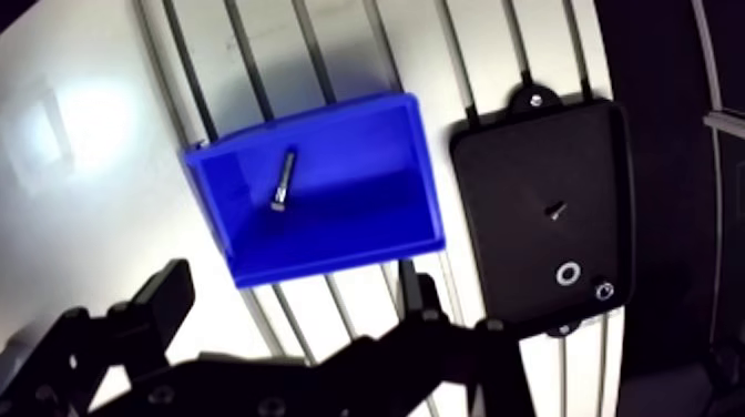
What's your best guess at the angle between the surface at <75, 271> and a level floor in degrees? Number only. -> 0
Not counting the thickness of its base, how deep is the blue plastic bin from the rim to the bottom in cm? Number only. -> 7
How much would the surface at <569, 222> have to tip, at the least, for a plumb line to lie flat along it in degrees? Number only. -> 89
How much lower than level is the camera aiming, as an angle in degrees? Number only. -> 69
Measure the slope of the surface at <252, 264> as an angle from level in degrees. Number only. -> 84
